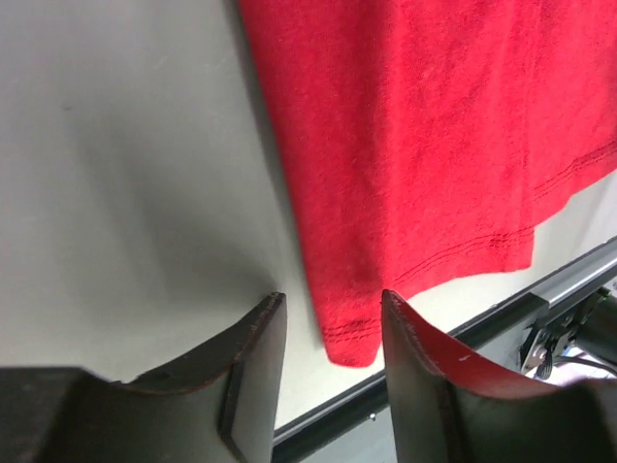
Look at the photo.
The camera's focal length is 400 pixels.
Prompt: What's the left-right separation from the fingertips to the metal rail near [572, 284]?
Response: 0.216 meters right

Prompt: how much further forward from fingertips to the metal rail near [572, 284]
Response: 0.128 meters

